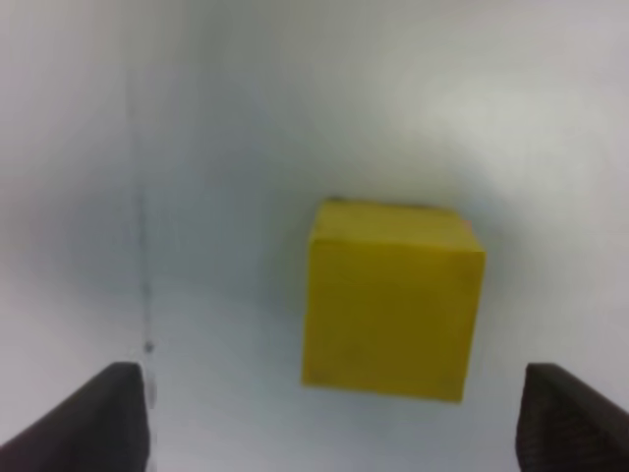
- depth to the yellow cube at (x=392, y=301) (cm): 15.2
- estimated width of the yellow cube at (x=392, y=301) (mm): 43
